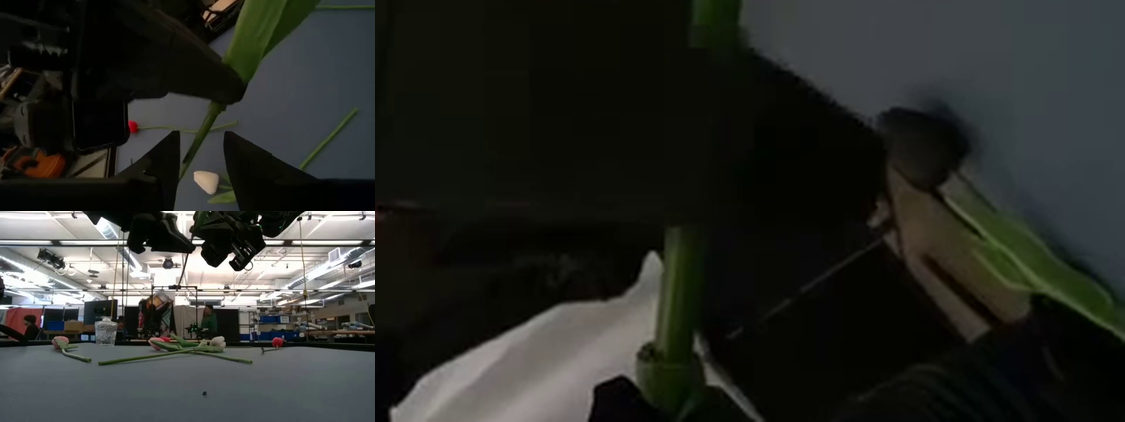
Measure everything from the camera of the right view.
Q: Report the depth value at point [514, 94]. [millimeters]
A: 79
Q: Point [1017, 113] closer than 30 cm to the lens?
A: No
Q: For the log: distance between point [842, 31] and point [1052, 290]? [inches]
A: 6.9
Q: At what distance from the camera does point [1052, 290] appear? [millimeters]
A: 474
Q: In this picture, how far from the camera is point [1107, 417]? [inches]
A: 19.8
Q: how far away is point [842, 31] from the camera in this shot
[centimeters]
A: 52.8
